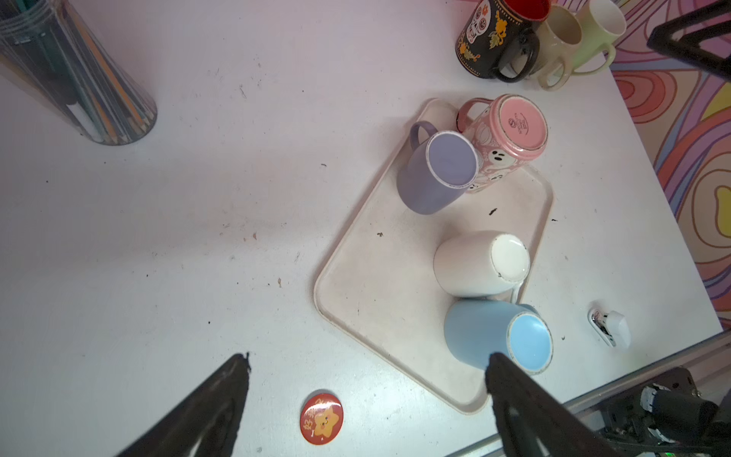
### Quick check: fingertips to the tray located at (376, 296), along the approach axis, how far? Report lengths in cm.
20.4

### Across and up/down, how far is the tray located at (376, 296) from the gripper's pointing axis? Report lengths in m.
right 0.015, down 0.145

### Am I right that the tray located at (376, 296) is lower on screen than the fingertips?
no

